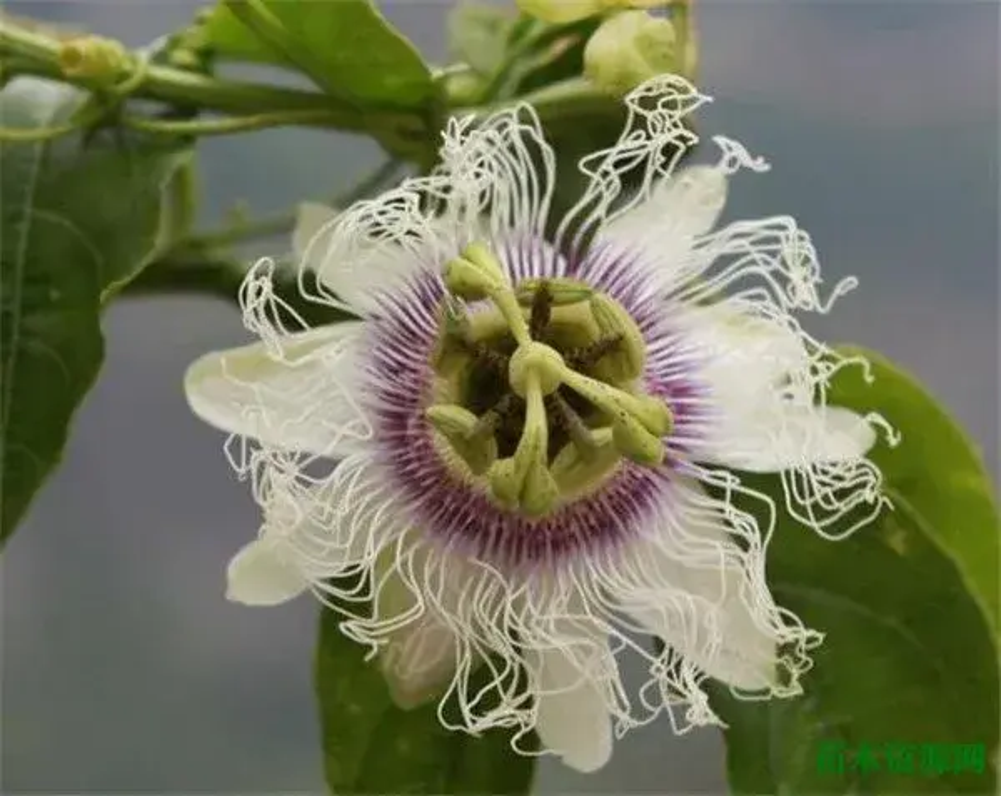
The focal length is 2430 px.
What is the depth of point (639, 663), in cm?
23.6
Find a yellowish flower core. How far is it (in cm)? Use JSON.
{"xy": [539, 387], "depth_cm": 21.7}
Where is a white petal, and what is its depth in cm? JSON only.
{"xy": [703, 603], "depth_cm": 23.4}
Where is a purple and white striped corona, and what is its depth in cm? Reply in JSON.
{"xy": [543, 433], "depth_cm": 21.6}
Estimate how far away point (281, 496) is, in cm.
22.8
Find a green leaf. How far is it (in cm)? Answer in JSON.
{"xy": [931, 473], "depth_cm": 25.3}
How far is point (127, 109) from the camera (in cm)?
24.9
